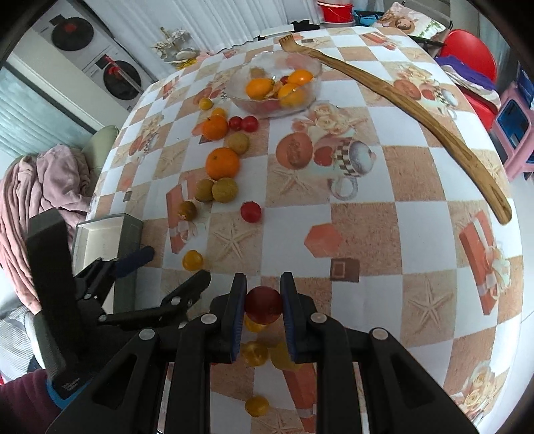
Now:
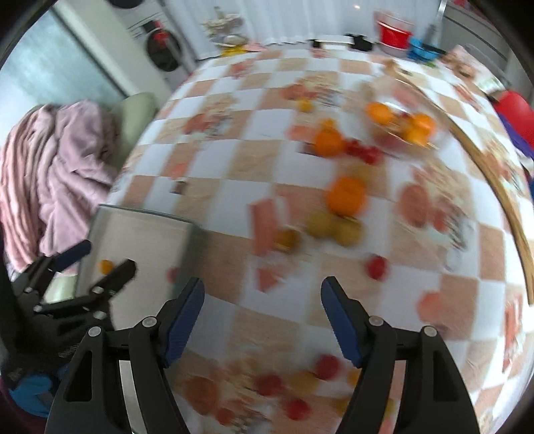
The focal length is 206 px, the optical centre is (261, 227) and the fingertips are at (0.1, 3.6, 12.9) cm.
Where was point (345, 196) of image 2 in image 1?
[214, 164]
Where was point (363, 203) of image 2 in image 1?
[243, 165]
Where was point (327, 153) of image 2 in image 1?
[217, 136]
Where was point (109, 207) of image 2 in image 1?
[83, 223]
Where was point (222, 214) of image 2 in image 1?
[152, 205]
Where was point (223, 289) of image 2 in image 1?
[153, 259]
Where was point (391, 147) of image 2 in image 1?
[271, 110]
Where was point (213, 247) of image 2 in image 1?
[146, 231]
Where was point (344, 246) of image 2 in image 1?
[225, 203]
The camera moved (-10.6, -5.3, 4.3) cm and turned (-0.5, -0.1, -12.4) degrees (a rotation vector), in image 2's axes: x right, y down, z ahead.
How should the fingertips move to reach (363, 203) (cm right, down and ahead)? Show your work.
In image 1: (243, 165)
Lens distortion: too large to triangulate
Depth ≈ 16.5 cm
Right of the camera ≈ 9.0 cm
Down from the camera ≈ -2.2 cm
From the fingertips = (right, down, depth) - fingertips = (9.0, -2.2, 16.5) - (0.1, 3.6, 12.9) = (8.9, -5.8, 3.6) cm
Between the fingers? no
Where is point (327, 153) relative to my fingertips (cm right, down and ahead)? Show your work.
In image 1: (217, 136)
Lens distortion: too large to triangulate
Depth ≈ 20.4 cm
Right of the camera ≈ 7.1 cm
Down from the camera ≈ -8.1 cm
From the fingertips = (right, down, depth) - fingertips = (7.1, -8.1, 20.4) - (0.1, 3.6, 12.9) = (7.0, -11.7, 7.5) cm
Between the fingers? no
